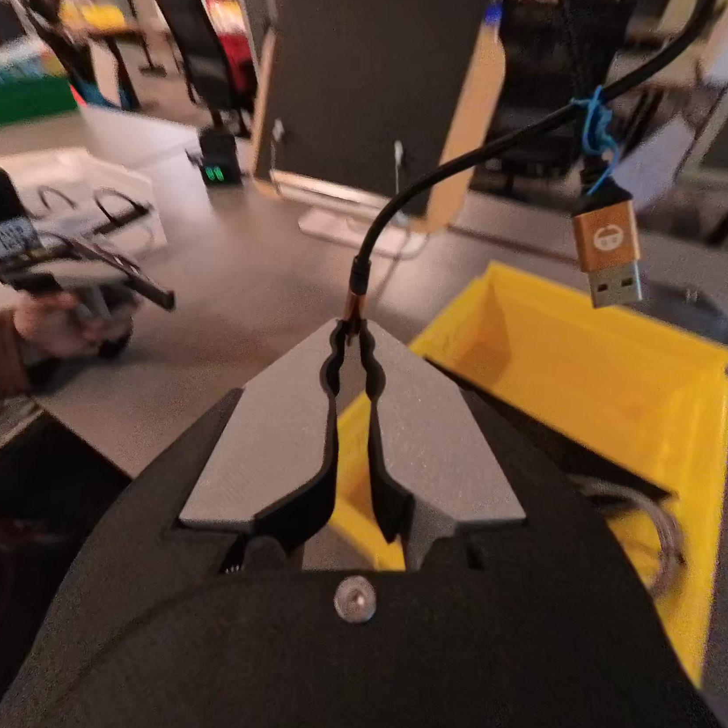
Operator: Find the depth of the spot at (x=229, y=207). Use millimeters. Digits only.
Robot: 680
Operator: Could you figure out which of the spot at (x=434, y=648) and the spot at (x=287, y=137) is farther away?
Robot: spot at (x=287, y=137)
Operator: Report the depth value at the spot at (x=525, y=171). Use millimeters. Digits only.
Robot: 1784
